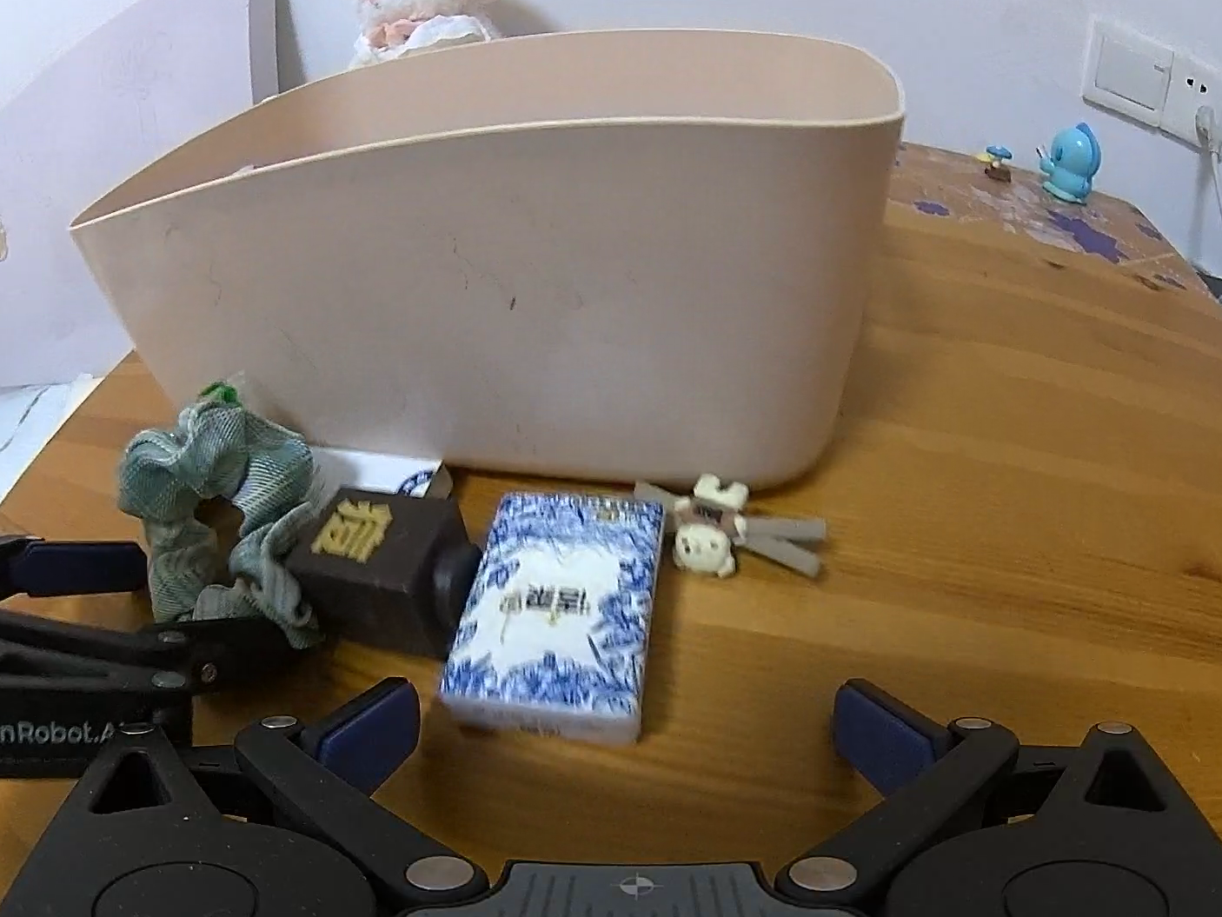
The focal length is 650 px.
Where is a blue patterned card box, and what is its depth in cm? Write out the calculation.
Pixel: (550, 644)
Endpoints: (467, 599), (649, 624)
Span in the image = √((649 - 467)² + (624 - 599)²) = 184 px
True span ≈ 4.6 cm
Distance from the camera = focal length · true span / span in the image = 650 · 4.6 / 184 = 16.2 cm
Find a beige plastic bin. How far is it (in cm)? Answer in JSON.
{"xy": [598, 251], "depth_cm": 13.3}
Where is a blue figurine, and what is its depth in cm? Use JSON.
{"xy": [1072, 165], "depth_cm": 38.3}
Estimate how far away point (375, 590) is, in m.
0.153
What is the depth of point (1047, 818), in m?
0.060
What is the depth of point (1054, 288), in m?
0.302
